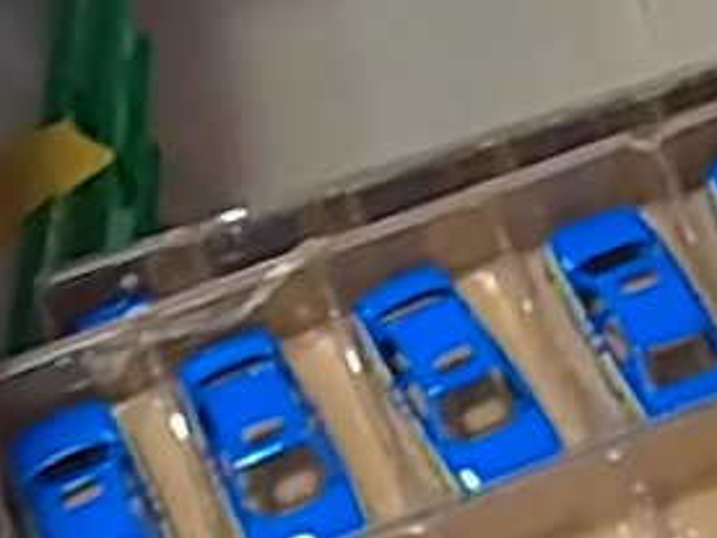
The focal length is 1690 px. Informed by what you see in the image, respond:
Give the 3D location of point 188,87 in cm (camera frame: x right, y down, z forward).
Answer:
(-16.5, -17.7, 167.8)

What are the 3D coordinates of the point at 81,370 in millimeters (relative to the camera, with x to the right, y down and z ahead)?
(-118, 44, 736)

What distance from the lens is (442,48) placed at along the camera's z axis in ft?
5.425

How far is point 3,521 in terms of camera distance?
692 millimetres

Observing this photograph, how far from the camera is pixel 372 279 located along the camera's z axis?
0.744m

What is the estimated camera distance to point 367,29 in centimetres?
170.4

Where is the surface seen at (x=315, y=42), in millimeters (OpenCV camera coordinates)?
(-42, -224, 1698)

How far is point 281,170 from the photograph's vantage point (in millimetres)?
1555

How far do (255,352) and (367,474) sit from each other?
7.3 cm

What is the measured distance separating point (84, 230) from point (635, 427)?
0.533 meters

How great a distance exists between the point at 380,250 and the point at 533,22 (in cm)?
95.9

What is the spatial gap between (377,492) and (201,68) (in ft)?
3.427

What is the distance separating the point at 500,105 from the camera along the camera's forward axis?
1520 mm

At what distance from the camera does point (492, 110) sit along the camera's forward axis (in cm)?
151.7

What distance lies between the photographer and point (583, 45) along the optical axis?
62.17 inches

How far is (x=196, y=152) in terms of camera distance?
62.56 inches
